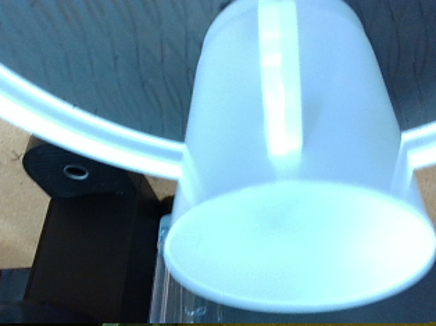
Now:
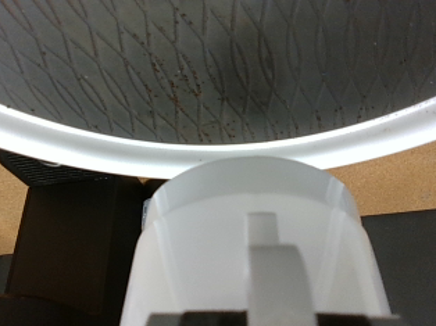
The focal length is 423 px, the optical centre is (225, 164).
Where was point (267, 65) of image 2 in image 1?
hidden
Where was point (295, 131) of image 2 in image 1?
hidden
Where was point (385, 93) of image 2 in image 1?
[422, 107]
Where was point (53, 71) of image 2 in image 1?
[121, 74]
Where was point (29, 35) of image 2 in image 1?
[106, 39]
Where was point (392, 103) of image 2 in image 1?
[428, 117]
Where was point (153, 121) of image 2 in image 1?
hidden
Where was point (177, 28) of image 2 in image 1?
hidden
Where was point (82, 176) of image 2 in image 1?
[104, 190]
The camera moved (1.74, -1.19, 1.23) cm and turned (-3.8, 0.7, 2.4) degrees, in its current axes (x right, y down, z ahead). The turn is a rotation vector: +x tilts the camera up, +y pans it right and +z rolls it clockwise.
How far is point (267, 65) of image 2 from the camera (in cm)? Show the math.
Match in image 1: hidden, so can't triangulate
Depth by eye ≈ 15.7 cm
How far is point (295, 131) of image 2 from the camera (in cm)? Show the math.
Match in image 1: hidden, so can't triangulate
Depth by eye ≈ 18.8 cm
